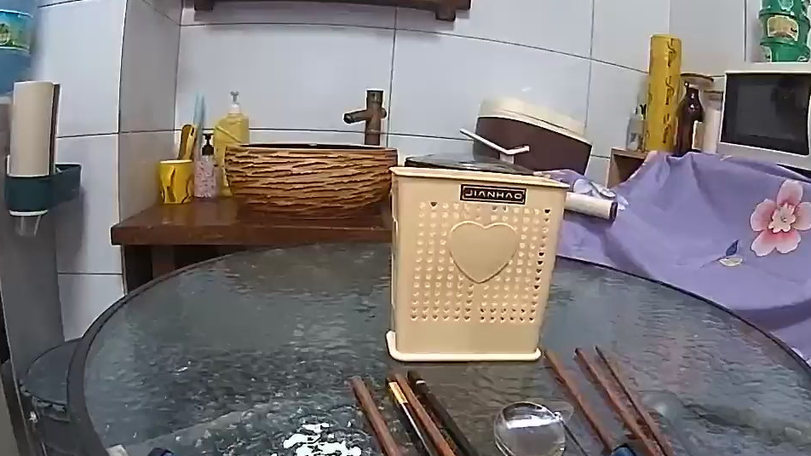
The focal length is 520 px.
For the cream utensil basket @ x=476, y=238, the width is 13.5 centimeters.
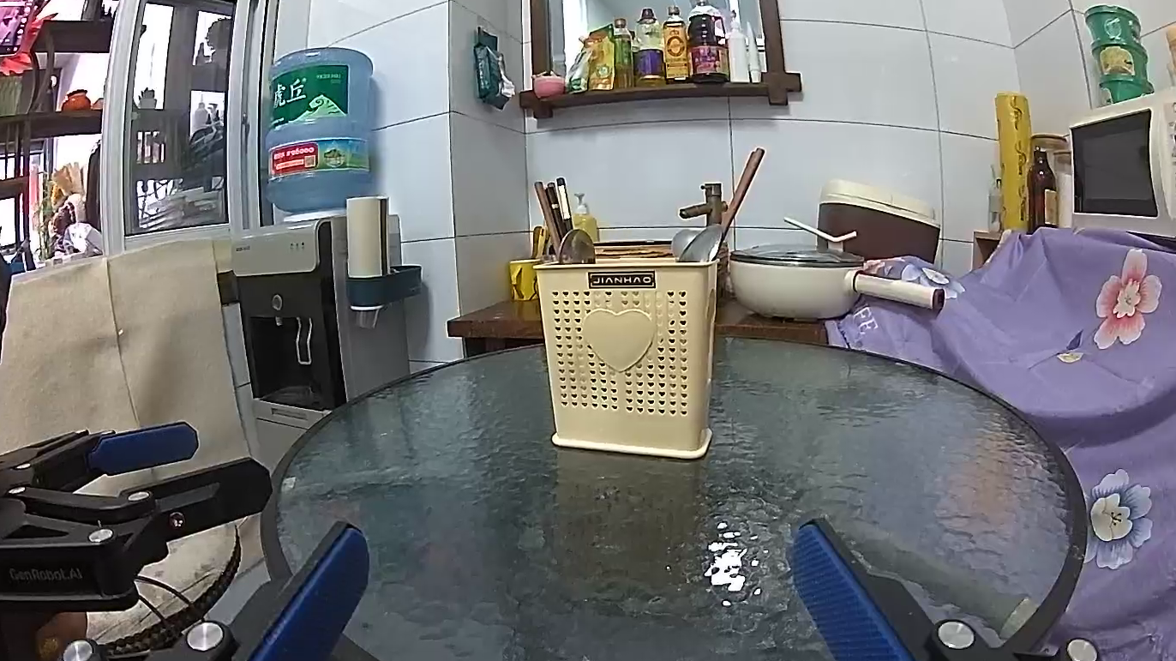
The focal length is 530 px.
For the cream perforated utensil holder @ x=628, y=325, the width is 13.4 centimeters.
